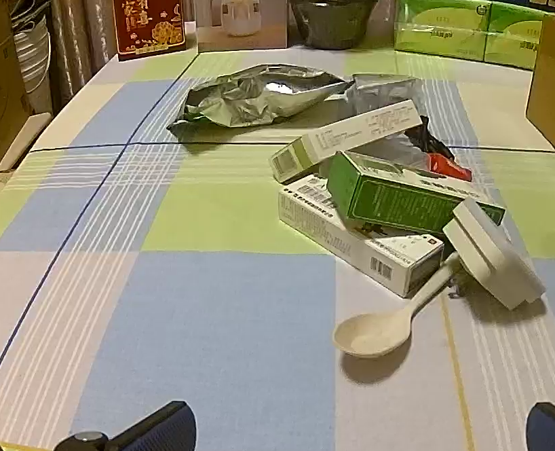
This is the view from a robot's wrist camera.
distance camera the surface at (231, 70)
Its depth is about 25.9 in.

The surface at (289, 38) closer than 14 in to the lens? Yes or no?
No

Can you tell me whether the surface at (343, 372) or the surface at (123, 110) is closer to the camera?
The surface at (343, 372), I think.

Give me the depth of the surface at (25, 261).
Close to 14.7 in.

